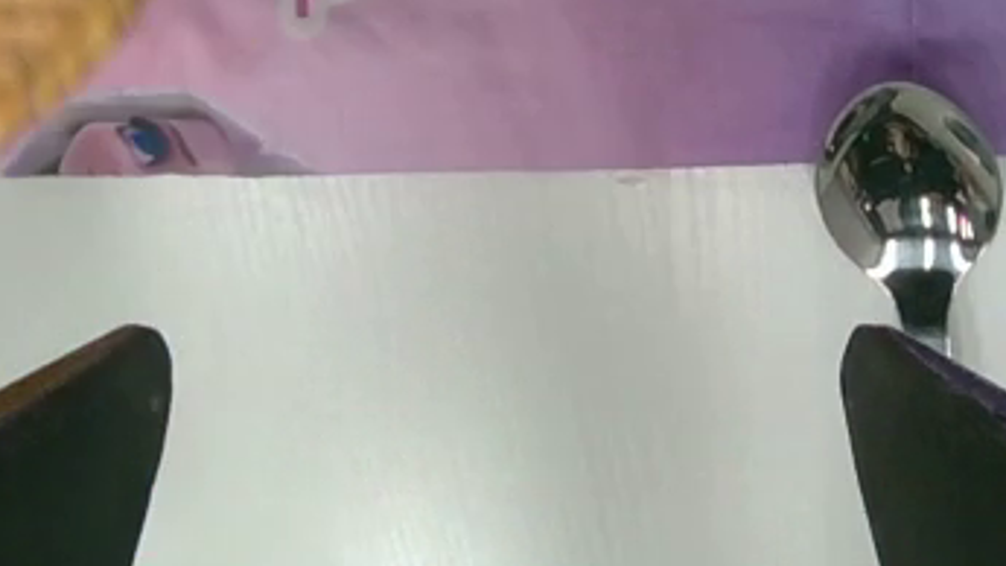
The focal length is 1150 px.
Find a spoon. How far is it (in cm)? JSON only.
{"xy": [911, 185], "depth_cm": 26.1}
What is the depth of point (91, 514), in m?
0.12
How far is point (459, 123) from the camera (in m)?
0.30
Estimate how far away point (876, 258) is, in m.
0.27
